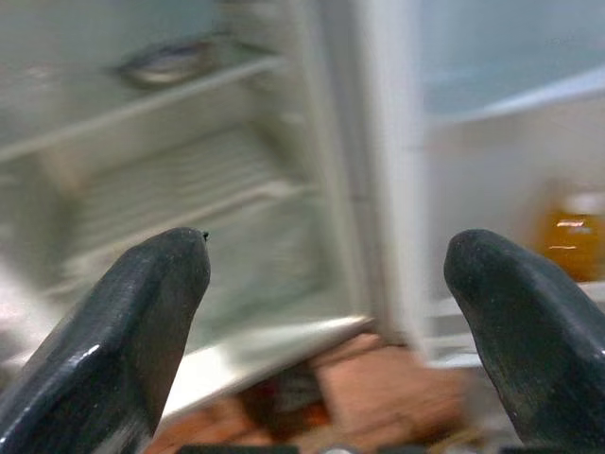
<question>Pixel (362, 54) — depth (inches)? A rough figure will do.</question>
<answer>13 inches.</answer>
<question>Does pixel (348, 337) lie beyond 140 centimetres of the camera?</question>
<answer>No.</answer>
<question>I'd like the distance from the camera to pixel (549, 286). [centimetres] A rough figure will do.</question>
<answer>7 centimetres.</answer>
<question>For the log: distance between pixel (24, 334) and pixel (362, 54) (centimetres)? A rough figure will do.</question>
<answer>45 centimetres.</answer>
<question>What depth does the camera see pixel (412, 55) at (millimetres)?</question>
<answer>296 millimetres.</answer>
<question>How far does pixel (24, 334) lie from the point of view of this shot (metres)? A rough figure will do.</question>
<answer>0.42 metres.</answer>
